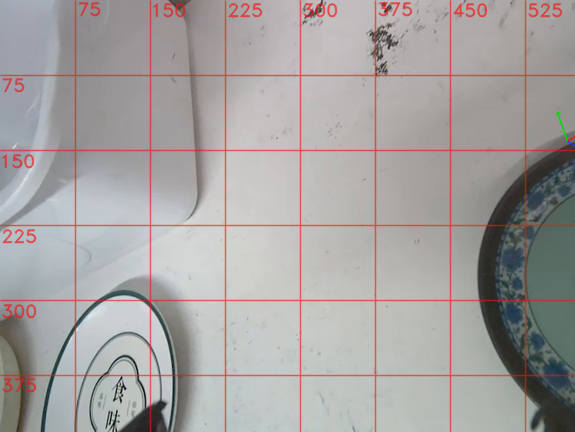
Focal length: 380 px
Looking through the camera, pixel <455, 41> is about 10 inches away.
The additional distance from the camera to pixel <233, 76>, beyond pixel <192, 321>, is 2 inches.
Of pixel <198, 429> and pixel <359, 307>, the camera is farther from pixel <198, 429>.
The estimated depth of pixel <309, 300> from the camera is 11 inches.
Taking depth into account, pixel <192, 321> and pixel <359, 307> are 6 inches apart.
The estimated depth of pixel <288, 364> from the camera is 11 inches.
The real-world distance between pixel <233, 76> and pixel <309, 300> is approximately 9 inches.
